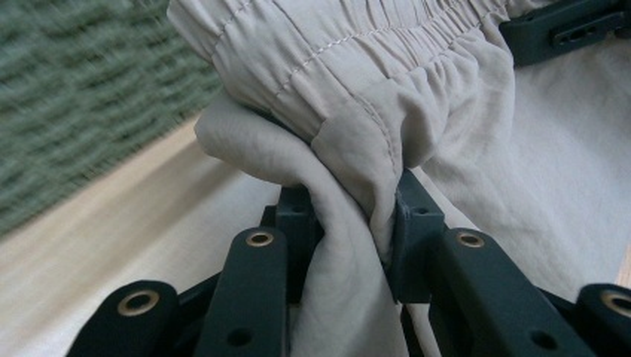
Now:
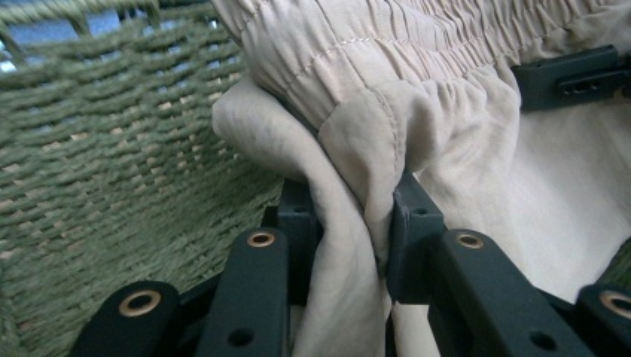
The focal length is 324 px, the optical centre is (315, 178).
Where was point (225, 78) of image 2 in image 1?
out of view
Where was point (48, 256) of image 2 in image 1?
out of view
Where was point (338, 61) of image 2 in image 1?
moved
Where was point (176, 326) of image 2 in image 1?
on the gripper
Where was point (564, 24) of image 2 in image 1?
out of view
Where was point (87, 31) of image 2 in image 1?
out of view
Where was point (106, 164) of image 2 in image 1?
out of view
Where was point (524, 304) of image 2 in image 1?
on the gripper
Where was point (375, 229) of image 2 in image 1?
moved
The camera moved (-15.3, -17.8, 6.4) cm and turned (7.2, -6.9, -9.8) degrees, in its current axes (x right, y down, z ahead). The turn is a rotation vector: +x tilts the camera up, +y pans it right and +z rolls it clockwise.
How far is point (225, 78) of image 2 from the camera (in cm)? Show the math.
Match in image 1: out of view, so can't triangulate
Depth ≈ 17.3 cm
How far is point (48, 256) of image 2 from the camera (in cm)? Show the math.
Match in image 1: out of view, so can't triangulate
Depth ≈ 17.0 cm
